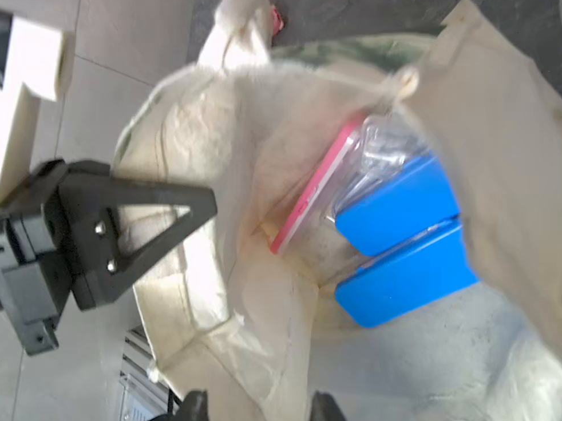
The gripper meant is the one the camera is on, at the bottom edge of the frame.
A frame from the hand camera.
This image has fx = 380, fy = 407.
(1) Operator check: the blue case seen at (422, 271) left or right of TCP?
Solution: right
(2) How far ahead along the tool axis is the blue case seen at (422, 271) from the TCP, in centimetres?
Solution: 18.7
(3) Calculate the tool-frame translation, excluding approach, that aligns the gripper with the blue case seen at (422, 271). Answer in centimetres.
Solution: right by 12.4, then down by 10.4
